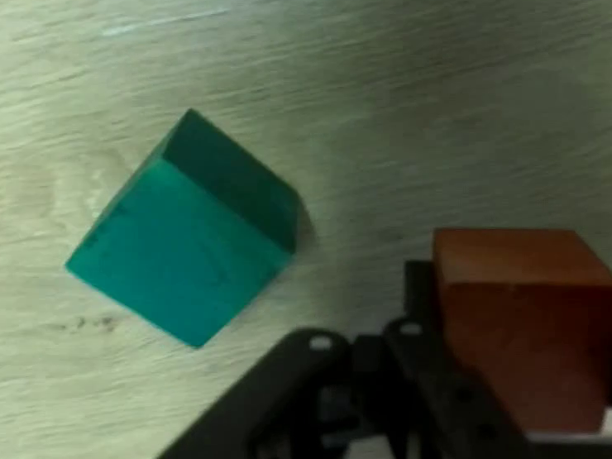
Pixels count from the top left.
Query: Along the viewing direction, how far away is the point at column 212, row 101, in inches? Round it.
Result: 9 in
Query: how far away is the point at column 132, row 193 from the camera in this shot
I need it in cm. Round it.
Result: 18 cm
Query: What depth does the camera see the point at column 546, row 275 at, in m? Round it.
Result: 0.13 m
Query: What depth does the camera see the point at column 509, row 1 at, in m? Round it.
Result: 0.21 m
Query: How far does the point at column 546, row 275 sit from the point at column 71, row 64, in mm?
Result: 172 mm
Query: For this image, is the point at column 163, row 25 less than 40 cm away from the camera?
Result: Yes
